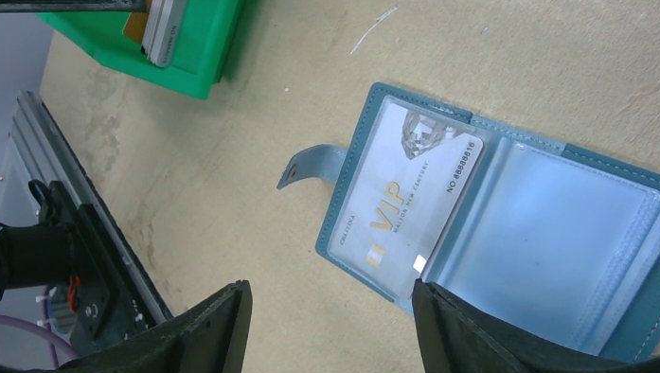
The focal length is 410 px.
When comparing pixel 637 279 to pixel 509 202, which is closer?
pixel 637 279

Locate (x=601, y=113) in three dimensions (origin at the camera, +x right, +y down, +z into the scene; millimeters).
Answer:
(109, -29, 162)

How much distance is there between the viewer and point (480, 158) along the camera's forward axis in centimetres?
18.0

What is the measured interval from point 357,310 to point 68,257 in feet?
1.153

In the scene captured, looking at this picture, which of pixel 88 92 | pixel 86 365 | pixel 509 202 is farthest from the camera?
pixel 88 92

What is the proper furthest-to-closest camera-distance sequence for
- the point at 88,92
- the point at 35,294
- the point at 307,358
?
the point at 35,294 → the point at 88,92 → the point at 307,358

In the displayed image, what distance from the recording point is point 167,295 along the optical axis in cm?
35.3

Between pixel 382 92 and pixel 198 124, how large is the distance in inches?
6.91

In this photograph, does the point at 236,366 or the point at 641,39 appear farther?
the point at 641,39

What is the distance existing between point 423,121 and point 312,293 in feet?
0.404

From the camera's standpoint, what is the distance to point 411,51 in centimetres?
21.7

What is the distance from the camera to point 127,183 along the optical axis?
40.4 cm

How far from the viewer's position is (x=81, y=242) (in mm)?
429

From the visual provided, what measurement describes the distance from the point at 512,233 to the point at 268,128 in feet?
0.570

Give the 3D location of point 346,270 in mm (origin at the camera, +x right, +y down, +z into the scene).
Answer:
(9, 46, 226)

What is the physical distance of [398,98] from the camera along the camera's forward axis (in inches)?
8.23

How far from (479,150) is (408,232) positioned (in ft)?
0.168

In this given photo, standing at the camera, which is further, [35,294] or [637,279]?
[35,294]

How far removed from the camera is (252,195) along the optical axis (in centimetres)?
28.9

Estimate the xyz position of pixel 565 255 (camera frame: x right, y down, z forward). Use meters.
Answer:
(0.092, 0.027, 0.157)

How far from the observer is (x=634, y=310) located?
146 millimetres

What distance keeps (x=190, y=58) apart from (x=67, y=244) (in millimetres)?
279

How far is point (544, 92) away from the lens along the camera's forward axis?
6.91 inches
